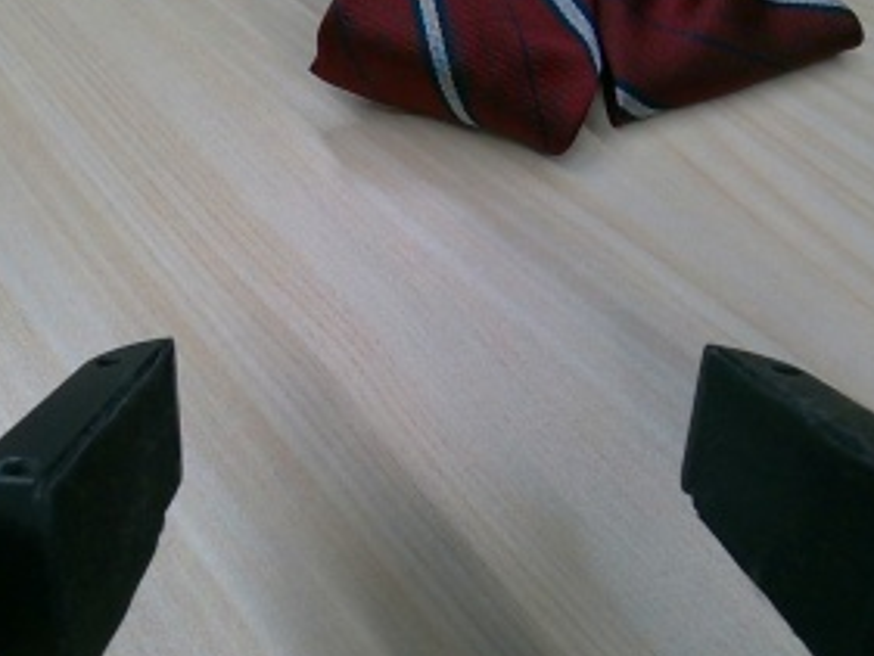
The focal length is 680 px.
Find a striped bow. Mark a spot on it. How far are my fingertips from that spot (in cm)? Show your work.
Where the fingertips would meet: pixel (419, 365), depth ~ 11.2 cm
Striped bow: pixel (480, 38), depth ~ 15.0 cm
Ahead = object depth - fingertip depth = 15.0 - 11.2 = 3.8 cm
Right of the fingertips ~ 1.7 cm
Down from the fingertips ~ -7.0 cm
Straight-line distance = sqrt(ahead**2 + right**2 + down**2) = sqrt(3.8**2 + 1.7**2 + (-7.0)**2) = 8.1 cm
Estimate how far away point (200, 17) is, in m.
0.196
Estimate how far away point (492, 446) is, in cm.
14.2
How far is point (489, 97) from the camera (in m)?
0.156
